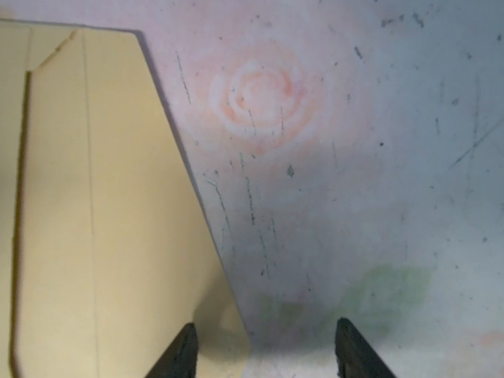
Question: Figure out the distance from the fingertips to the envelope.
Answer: Roughly 0.077 meters.

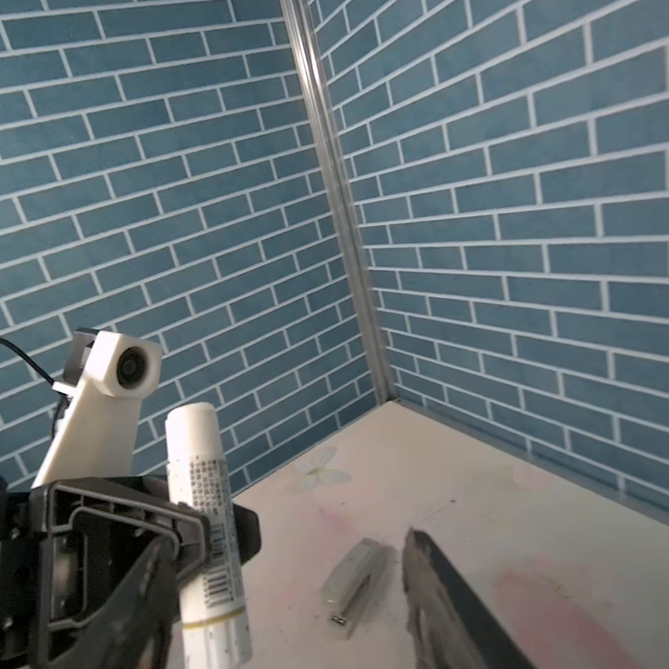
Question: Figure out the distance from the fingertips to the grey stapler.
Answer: Roughly 0.442 meters.

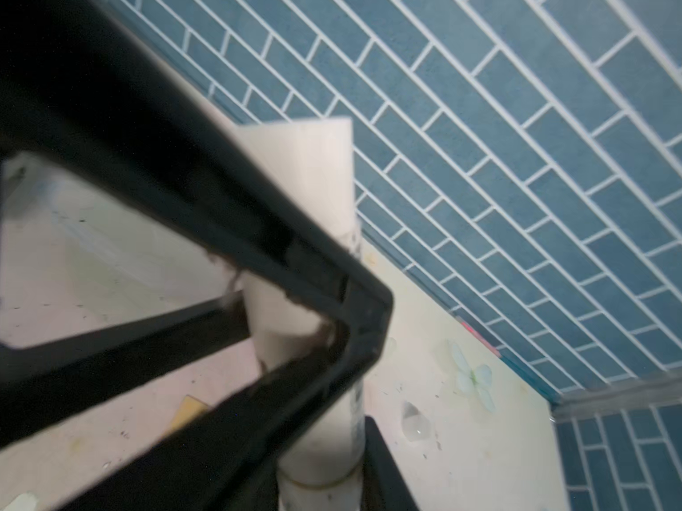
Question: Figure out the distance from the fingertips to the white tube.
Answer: Roughly 0.079 meters.

